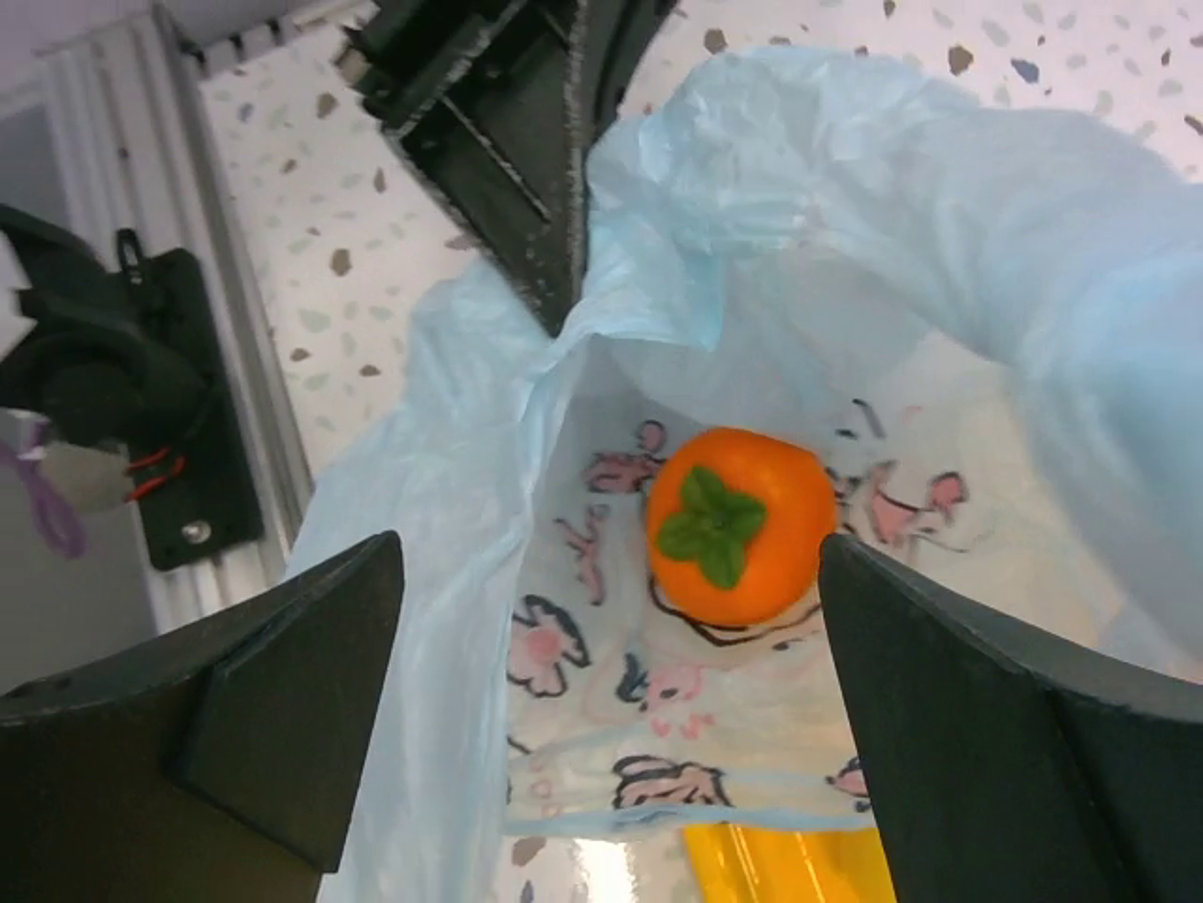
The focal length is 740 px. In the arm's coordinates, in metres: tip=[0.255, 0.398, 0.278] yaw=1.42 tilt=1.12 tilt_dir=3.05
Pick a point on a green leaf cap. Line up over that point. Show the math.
Green leaf cap: pixel (737, 518)
Where the gripper would land: (670, 608)
Offset right in the picture ≈ 0.033 m
Offset up in the picture ≈ 0.031 m
Picture right, in the arm's axes = (cos(yaw), sin(yaw)) = (cos(1.42), sin(1.42)) = (0.150, 0.989)
Picture up, in the arm's axes = (-sin(yaw), cos(yaw)) = (-0.989, 0.150)
Move = offset right × picture right + offset up × picture up = 0.033 × (0.150, 0.989) + 0.031 × (-0.989, 0.150) = (-0.026, 0.037) m
New position = tip + move = (0.255, 0.398) + (-0.026, 0.037) = (0.229, 0.435) m
Distance to move = √((-0.026)² + 0.037²) = 0.045 m
Lined up before moving (within 0.02 m)? 0.045 ≥ 0.02, so no
